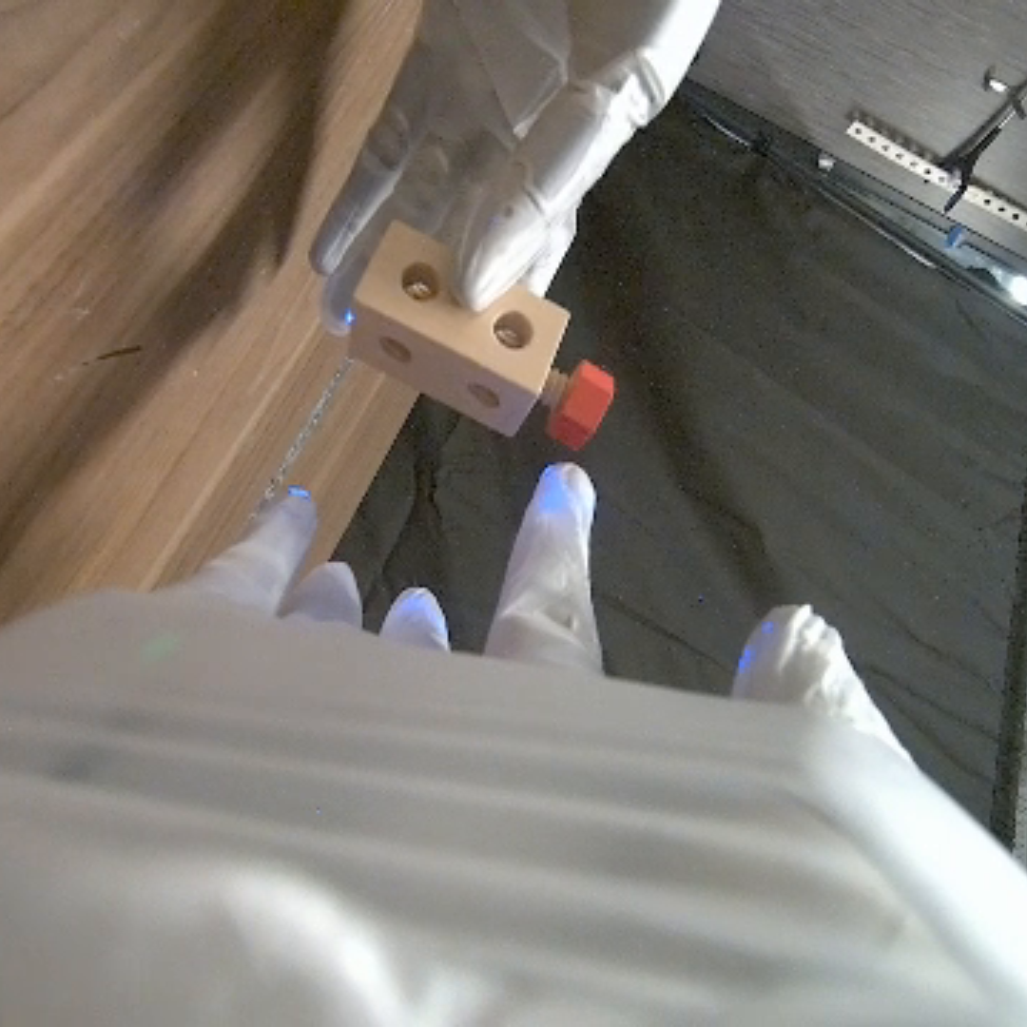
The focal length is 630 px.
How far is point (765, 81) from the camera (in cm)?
190.6
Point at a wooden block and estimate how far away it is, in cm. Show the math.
Pixel: (463, 338)
Edge pixels: (362, 282), (545, 377)
Apparent size = √((545 - 362)² + (377 - 282)²) = 206 px
True size ≈ 6.3 cm
Depth = focal length · true size / apparent size = 630 · 6.3 / 206 = 19.3 cm
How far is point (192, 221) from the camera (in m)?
0.219
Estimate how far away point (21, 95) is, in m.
0.143
